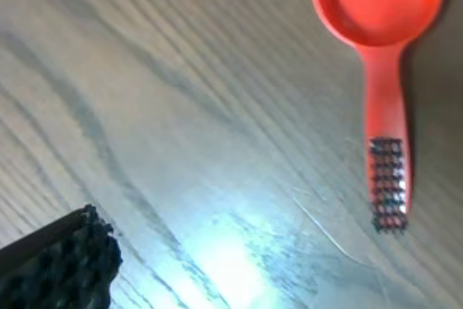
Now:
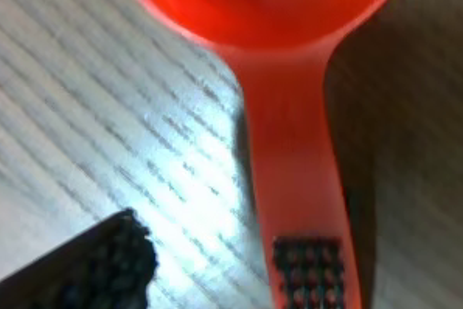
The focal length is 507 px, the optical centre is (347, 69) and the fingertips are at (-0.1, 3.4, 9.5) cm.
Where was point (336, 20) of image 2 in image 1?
[401, 37]
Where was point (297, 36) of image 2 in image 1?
[385, 42]
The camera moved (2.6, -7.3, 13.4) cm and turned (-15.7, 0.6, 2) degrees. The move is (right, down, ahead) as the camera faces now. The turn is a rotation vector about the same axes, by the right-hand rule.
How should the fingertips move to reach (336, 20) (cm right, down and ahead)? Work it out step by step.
Match in image 1: (401, 37)
Lens distortion: small
Corrected for the turn = (401, 37) rotated by (15.7, -0.6, -2) degrees = (395, -110)
Disparity in y = -110 − 20 = -130 px
Pixels from centre = -110 − 69 = -179 px
Depth = (focal length × move down − pixels from centre × move ahead) / disparity = (507 × (-7.3) − (-179) × 13.4) / (-130) = (-3701.1 − (-2398.6)) / (-130) = -1302.5 / (-130) = 10.0 cm
Right of the camera = (x − centre x) × depth / focal length = (336 − 347) × 10.0 / 507 = -0.2 cm
Down from the camera = (y − centre y) × depth / focal length = (20 − 69) × 10.0 / 507 = -1.0 cm
From the fingertips = (right, down, depth) − fingertips = (-0.2, -1.0, 10.0) − (-0.1, 3.4, 9.5) = (-0.1, -4.4, 0.5) cm
Is that point where the fingertips would close? no
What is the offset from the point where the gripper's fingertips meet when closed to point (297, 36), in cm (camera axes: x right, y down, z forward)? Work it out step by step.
Match in image 1: (385, 42)
Lens distortion: small
Corrected for the turn = (385, 42) rotated by (15.7, -0.6, -2) degrees = (378, -104)
Disparity in y = -104 − 36 = -140 px
Pixels from centre = -104 − 69 = -173 px
Depth = (focal length × move down − pixels from centre × move ahead) / disparity = (507 × (-7.3) − (-173) × 13.4) / (-140) = (-3701.1 − (-2318.2)) / (-140) = -1382.9 / (-140) = 9.9 cm
Right of the camera = (x − centre x) × depth / focal length = (297 − 347) × 9.9 / 507 = -1.0 cm
Down from the camera = (y − centre y) × depth / focal length = (36 − 69) × 9.9 / 507 = -0.6 cm
From the fingertips = (right, down, depth) − fingertips = (-1.0, -0.6, 9.9) − (-0.1, 3.4, 9.5) = (-0.9, -4.0, 0.4) cm
Is that point where the fingertips would close? no
